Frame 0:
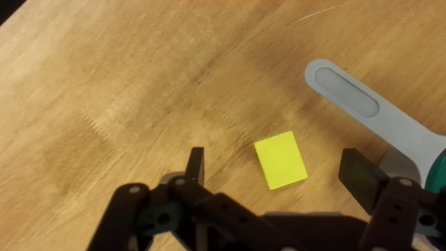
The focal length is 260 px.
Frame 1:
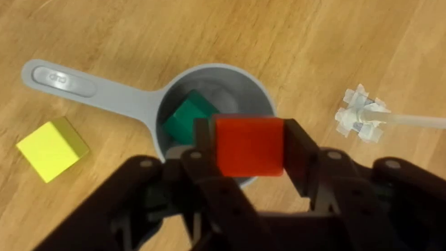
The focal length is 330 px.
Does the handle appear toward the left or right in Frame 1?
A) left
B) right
A) left

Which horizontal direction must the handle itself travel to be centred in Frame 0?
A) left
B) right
A) left

